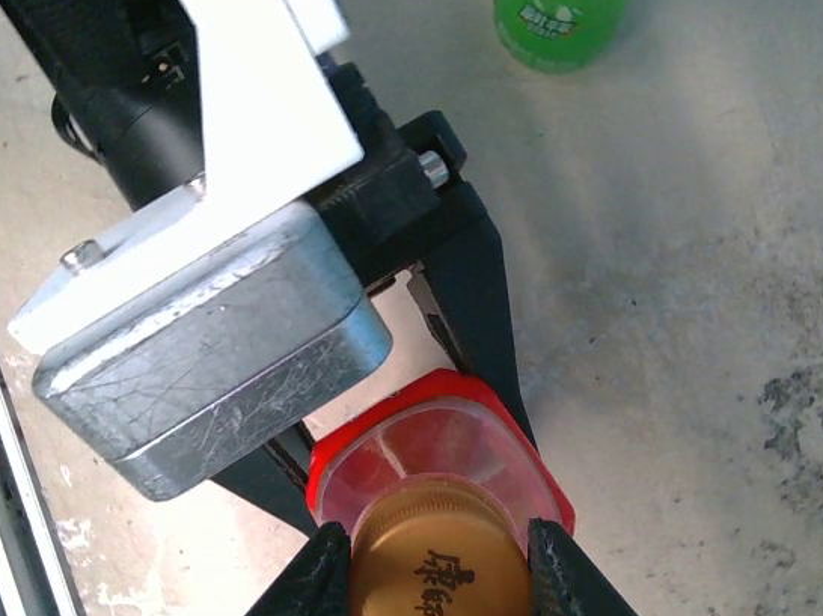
Distance between end-effector fingertips and the green bottle, in metres?
Answer: That's about 0.271m.
